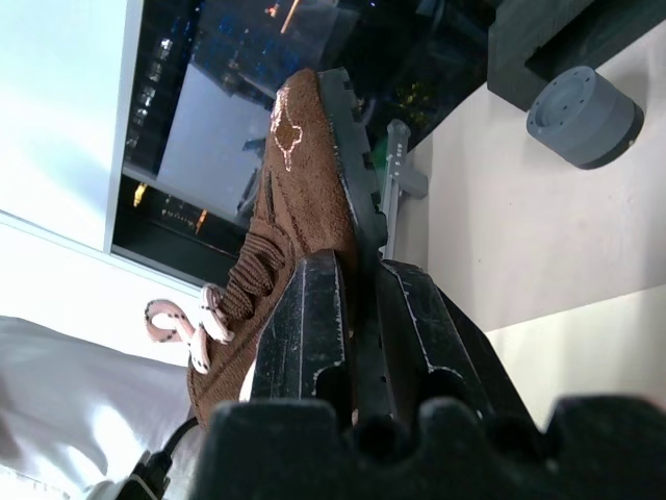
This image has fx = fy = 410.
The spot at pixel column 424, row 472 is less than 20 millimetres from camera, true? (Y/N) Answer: N
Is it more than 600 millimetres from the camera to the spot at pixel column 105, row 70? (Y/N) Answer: Y
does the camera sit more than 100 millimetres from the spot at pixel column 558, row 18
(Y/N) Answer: Y
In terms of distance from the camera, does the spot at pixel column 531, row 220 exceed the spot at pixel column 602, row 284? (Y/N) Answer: Y
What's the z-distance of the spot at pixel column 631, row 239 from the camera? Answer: 282 millimetres
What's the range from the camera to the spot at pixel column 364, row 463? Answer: 53 millimetres
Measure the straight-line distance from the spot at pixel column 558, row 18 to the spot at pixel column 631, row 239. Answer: 186 millimetres
